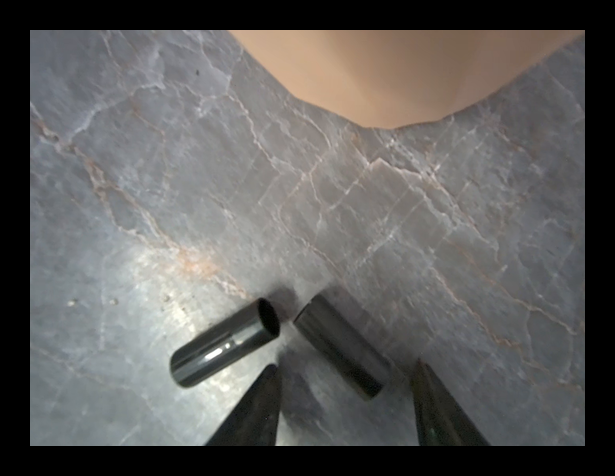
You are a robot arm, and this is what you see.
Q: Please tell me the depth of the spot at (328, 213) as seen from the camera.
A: 97 millimeters
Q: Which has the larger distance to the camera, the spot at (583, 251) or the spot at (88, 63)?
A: the spot at (88, 63)
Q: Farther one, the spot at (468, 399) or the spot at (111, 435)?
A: the spot at (111, 435)
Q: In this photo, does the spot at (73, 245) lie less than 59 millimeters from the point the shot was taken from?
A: no
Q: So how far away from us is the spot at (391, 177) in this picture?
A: 93 millimeters
